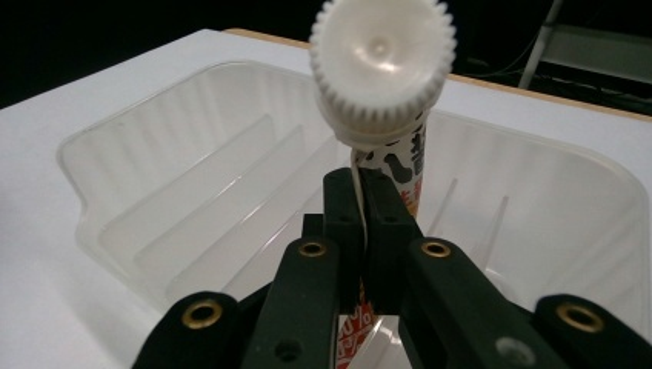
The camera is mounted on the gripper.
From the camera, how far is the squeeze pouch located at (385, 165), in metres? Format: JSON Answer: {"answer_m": 0.103}
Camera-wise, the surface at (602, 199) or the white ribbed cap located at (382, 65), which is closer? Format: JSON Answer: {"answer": "white ribbed cap located at (382, 65)"}
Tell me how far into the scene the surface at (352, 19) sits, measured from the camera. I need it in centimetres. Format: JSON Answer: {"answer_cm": 8.1}
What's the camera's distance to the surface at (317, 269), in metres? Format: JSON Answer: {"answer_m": 0.065}
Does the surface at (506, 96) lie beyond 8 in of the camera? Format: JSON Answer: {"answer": true}
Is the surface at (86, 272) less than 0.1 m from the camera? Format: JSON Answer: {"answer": false}
